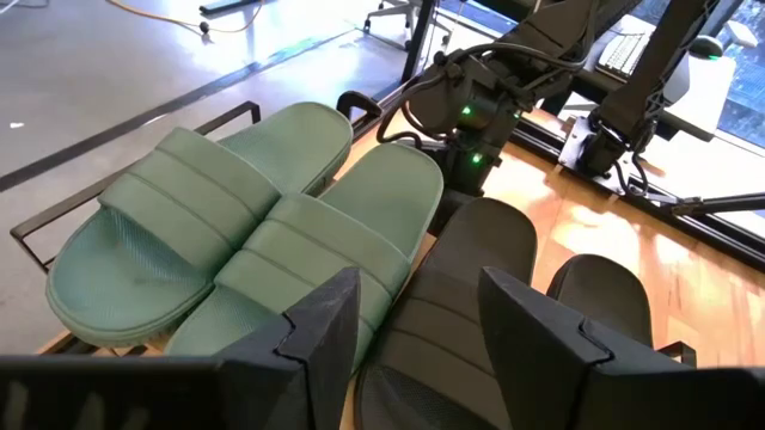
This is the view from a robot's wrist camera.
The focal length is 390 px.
distance gripper fingertips→the black slide @ (426,388)? Round it.
Answer: 11 centimetres
For alignment with the green slide @ (187,204), what lateral step should the arm take? Round it.
Answer: 12 centimetres left
How far ahead of the fingertips, along the gripper's axis, is the green slide @ (187,204)? Round it.
Answer: 10 centimetres
